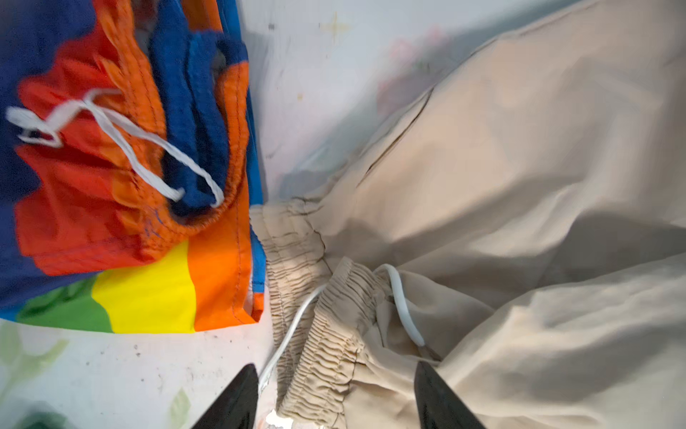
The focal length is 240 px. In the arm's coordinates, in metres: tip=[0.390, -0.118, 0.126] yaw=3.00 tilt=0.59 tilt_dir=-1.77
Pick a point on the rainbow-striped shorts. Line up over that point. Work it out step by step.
Rainbow-striped shorts: at (122, 207)
Going straight down, the gripper lands at: (328, 324)
Gap right in the image: about -0.142 m
Gap up in the image: about 0.076 m
Image right, in the arm's axes = (cos(yaw), sin(yaw)) = (cos(3.00), sin(3.00)) = (-0.990, 0.141)
Image up, in the arm's axes = (-sin(yaw), cos(yaw)) = (-0.141, -0.990)
Move = gap right * image right + gap up * image up = -0.142 * (-0.990, 0.141) + 0.076 * (-0.141, -0.990) = (0.130, -0.095) m
Goal = tip + move = (0.390, -0.118) + (0.130, -0.095) = (0.520, -0.213) m
Length of the move = sqrt(0.130^2 + (-0.095)^2) = 0.161 m
Lined up to begin with (within 0.02 m)? 0.161 >= 0.02, so no
